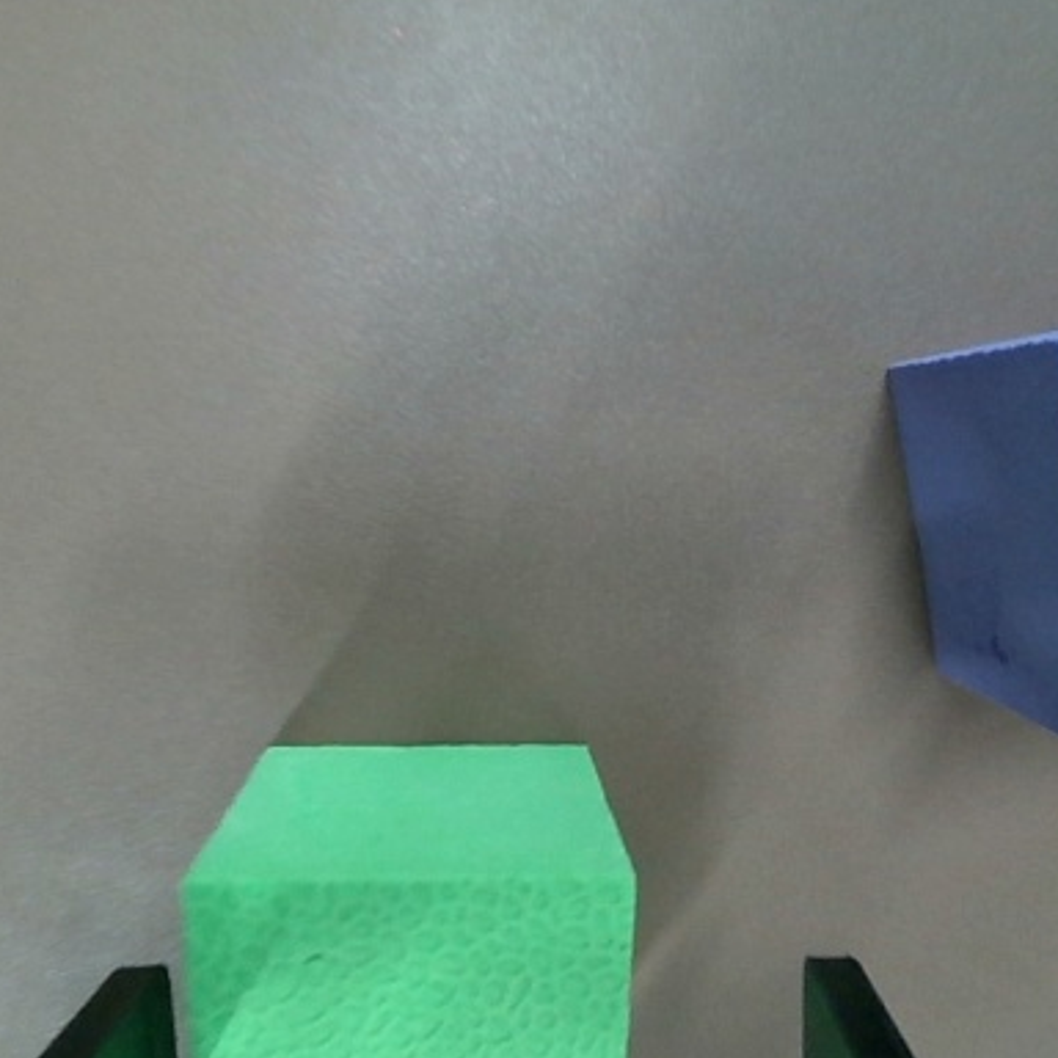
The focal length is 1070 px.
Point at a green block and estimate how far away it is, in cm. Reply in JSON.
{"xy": [409, 916], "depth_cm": 14.0}
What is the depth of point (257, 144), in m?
0.182
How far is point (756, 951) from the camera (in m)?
0.211
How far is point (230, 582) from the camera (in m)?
0.192
